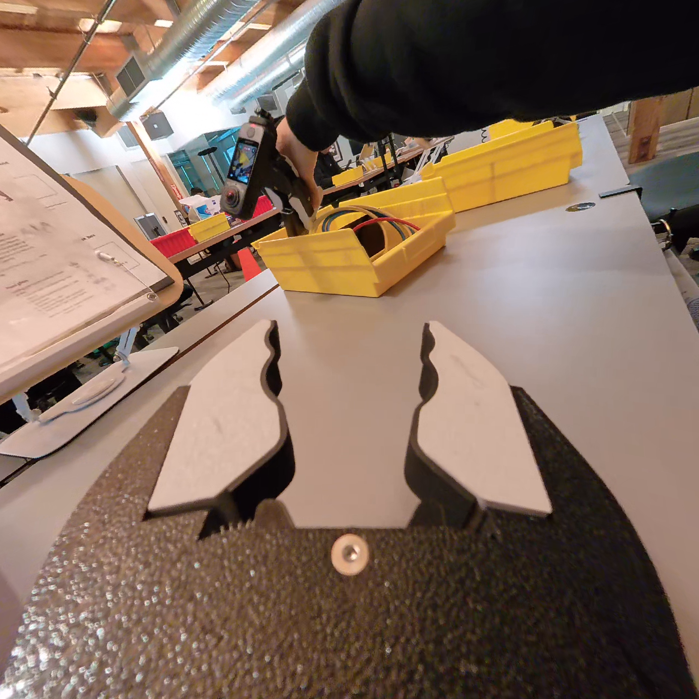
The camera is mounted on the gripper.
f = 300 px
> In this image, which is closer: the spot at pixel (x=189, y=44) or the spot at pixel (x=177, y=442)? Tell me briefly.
Looks like the spot at pixel (x=177, y=442).
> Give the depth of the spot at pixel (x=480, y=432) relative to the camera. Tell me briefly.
7.5 cm or so.
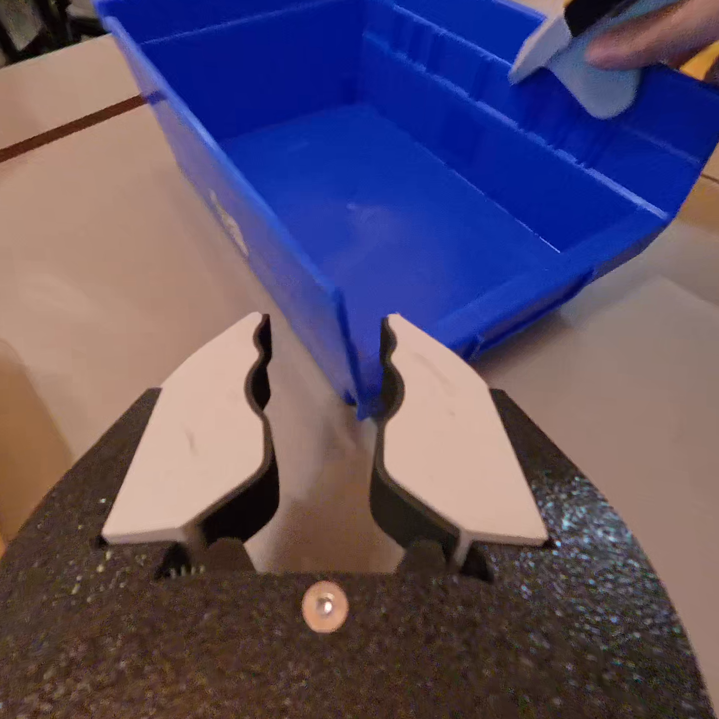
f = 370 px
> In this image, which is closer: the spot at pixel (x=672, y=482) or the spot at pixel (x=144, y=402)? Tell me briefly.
Looks like the spot at pixel (x=144, y=402).
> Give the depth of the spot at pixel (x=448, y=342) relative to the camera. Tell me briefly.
16.3 cm or so.
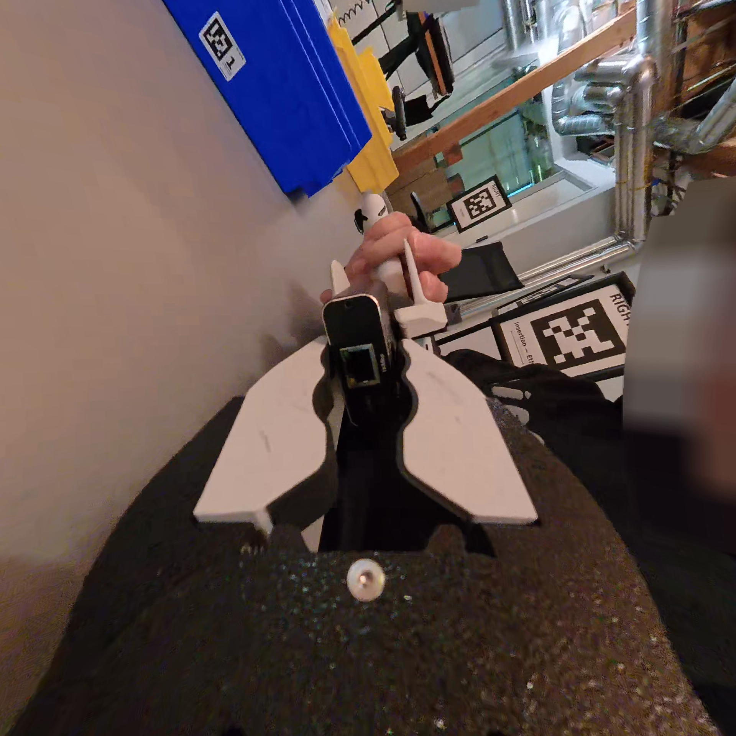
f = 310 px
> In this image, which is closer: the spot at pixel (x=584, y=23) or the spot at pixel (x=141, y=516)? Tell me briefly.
Looks like the spot at pixel (x=141, y=516).
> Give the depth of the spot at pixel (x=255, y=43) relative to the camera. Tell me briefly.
30.2 cm or so.
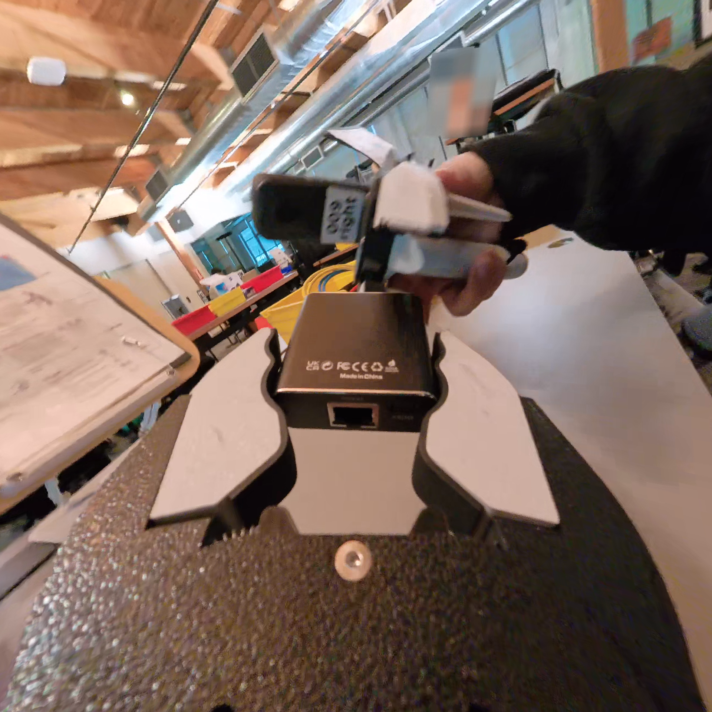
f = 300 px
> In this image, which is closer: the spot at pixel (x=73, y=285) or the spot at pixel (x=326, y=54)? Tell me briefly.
Looks like the spot at pixel (x=73, y=285).
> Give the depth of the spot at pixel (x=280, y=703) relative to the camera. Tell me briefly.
3.6 cm or so.
